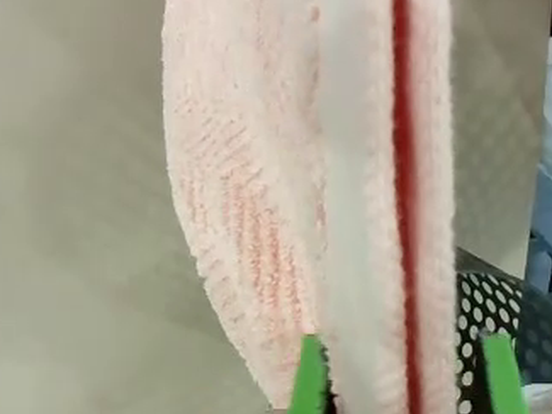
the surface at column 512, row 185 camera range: 0.59 m.
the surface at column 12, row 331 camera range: 0.56 m.
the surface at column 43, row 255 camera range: 0.54 m.
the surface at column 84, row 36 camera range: 0.48 m.
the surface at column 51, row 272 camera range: 0.54 m.
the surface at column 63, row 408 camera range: 0.60 m.
